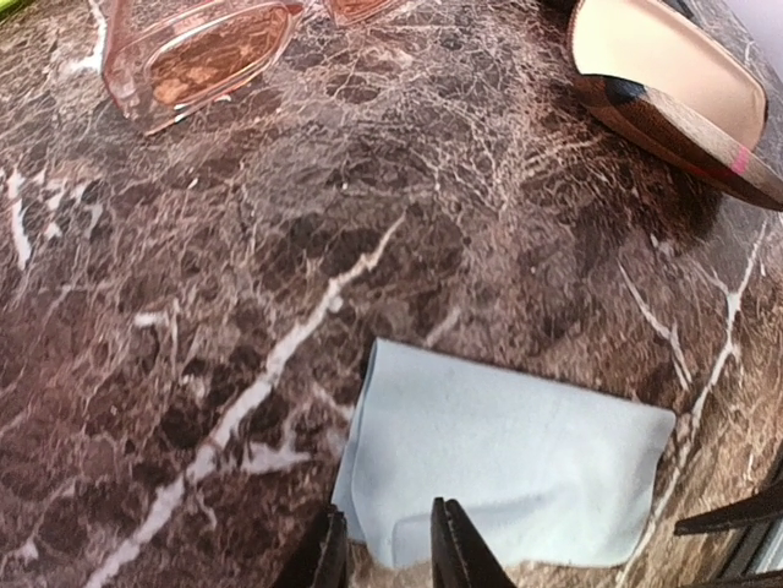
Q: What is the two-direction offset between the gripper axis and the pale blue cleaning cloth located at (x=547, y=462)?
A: Right 2.2 inches / down 0.8 inches.
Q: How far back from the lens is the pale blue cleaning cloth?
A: 5.2 inches.
